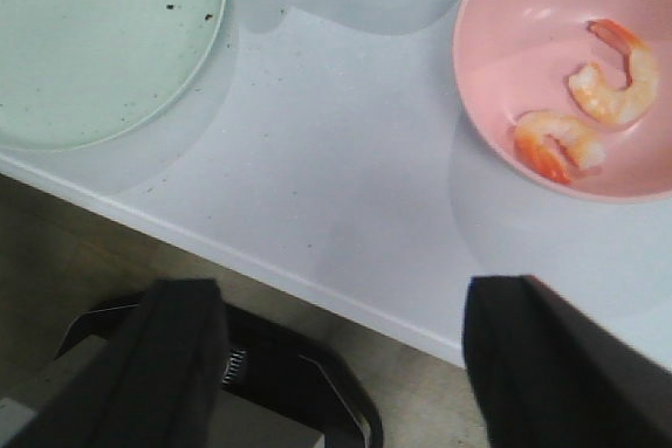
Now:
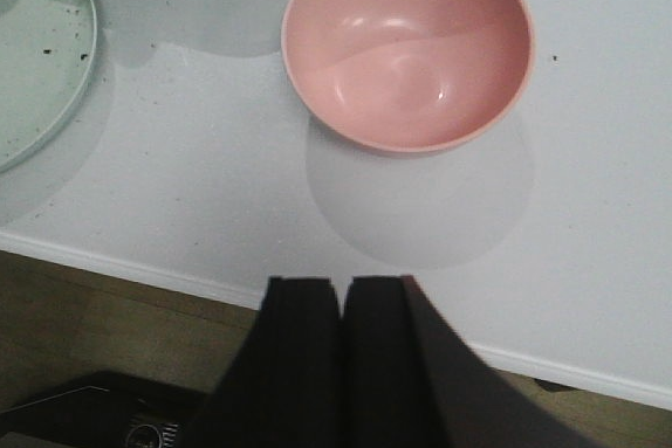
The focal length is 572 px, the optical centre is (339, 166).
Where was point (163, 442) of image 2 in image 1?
[229, 367]
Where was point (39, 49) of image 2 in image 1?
[161, 3]
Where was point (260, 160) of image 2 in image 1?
[390, 163]
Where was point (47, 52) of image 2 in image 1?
[170, 7]
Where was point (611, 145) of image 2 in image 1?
out of view
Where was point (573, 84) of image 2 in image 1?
out of view
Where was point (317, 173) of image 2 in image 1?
[455, 188]
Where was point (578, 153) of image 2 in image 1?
out of view
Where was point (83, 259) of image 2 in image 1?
[192, 245]
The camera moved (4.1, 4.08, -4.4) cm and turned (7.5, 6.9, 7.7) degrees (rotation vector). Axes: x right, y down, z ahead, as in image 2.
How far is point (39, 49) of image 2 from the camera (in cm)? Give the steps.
Same point in image 1: (161, 3)
Lens distortion: small
Without the rotation = (161, 3) rotated by (-7.5, -6.9, -7.7) degrees = (72, 106)
Parallax in y = 106 − 49 = 57 px
Pixels from centre = 106 − 166 = -60 px
Depth = (focal length × move down − pixels from centre × move ahead) ÷ parallax = (572 × 4.08 − (-60) × (-4.4)) ÷ 57 = (2333.76 − 264) ÷ 57 = 2069.76 ÷ 57 = 36.3 cm
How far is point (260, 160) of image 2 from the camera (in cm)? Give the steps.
Same point in image 1: (390, 163)
Lens distortion: small
Without the rotation = (390, 163) rotated by (-7.5, -6.9, -7.7) degrees = (325, 236)
Parallax in y = 236 − 160 = 76 px
Pixels from centre = 236 − 166 = 70 px
Depth = (focal length × move down − pixels from centre × move ahead) ÷ parallax = (572 × 4.08 − 70 × (-4.4)) ÷ 76 = (2333.76 − (-308)) ÷ 76 = 2641.76 ÷ 76 = 34.8 cm
